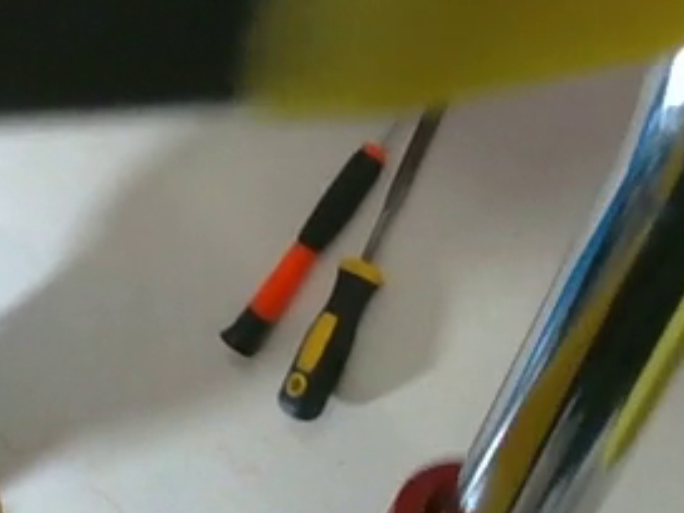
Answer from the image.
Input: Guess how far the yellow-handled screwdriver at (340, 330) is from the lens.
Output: The yellow-handled screwdriver at (340, 330) sits about 0.36 m away.
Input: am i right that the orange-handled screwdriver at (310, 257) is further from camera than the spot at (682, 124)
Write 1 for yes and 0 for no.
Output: 1
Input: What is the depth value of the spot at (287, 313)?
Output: It's roughly 0.39 m from the lens.
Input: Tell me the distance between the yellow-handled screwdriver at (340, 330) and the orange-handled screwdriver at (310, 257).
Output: I'd say 0.04 m.
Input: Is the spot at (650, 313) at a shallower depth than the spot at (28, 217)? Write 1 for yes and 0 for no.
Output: 1
